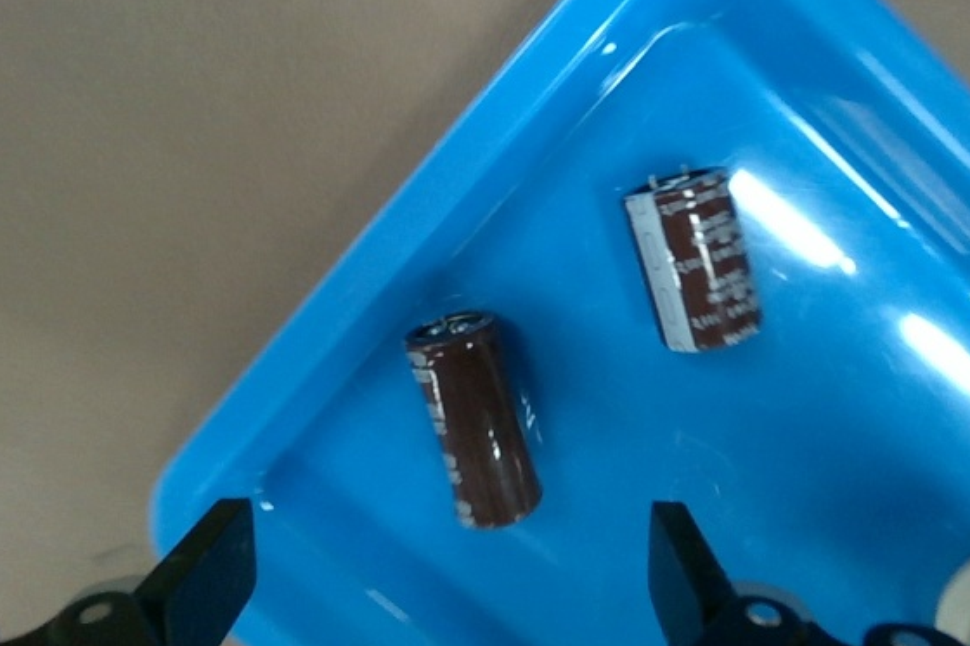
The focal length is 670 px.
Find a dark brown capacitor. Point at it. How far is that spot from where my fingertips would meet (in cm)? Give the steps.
Where the fingertips would meet: at (451, 538), depth ~ 16.4 cm
Dark brown capacitor: at (456, 359), depth ~ 19.0 cm
Ahead = object depth - fingertip depth = 19.0 - 16.4 = 2.6 cm
Right of the fingertips ~ 0.0 cm
Down from the fingertips ~ -4.1 cm
Distance = sqrt(ahead**2 + right**2 + down**2) = sqrt(2.6**2 + 0.0**2 + (-4.1)**2) = 4.9 cm
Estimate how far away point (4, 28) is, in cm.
21.0
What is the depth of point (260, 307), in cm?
22.5
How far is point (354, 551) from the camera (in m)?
0.240
